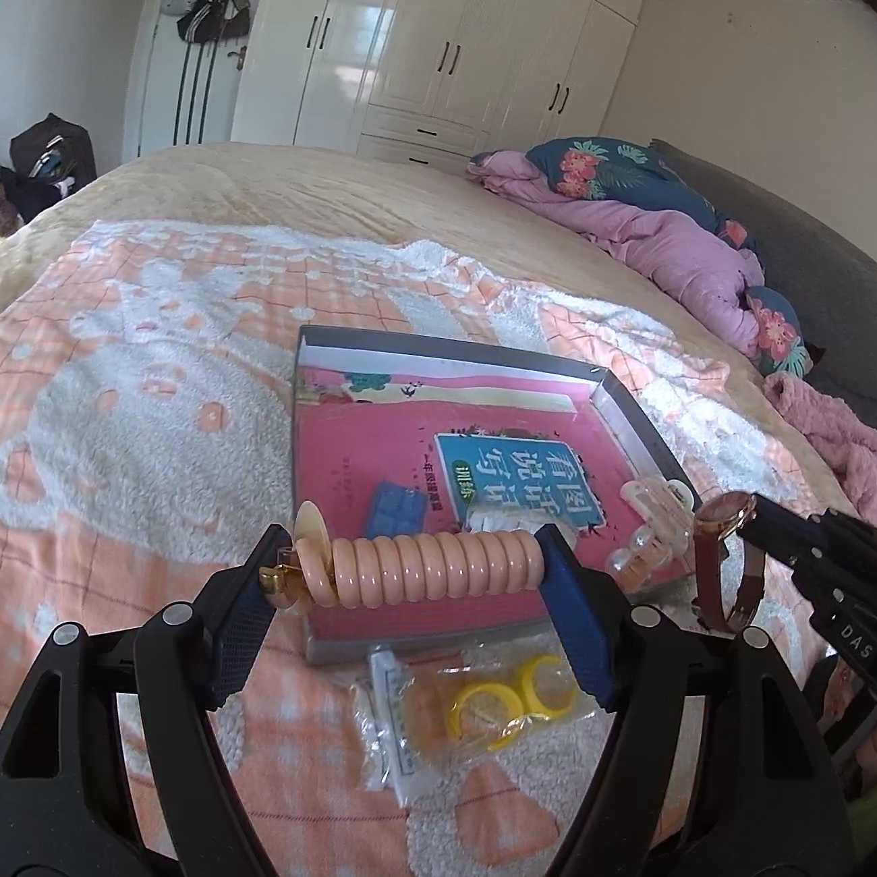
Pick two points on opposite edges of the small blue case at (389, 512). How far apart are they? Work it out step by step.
Physical size ≈ 2.9 cm
Endpoints: (370, 508), (424, 519)
Apparent size = √((424 − 370)² + (519 − 508)²) = 55 px
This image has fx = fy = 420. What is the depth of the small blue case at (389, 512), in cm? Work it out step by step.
Distance = focal length × physical size ÷ apparent size = 420 × 2.9 ÷ 55 = 22.1 cm
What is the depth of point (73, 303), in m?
0.298
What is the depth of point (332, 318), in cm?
38.9
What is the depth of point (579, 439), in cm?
34.8
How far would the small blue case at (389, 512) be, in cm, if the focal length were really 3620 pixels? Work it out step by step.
Distance = focal length × physical size ÷ apparent size = 3620 × 2.9 ÷ 55 = 190.9 cm
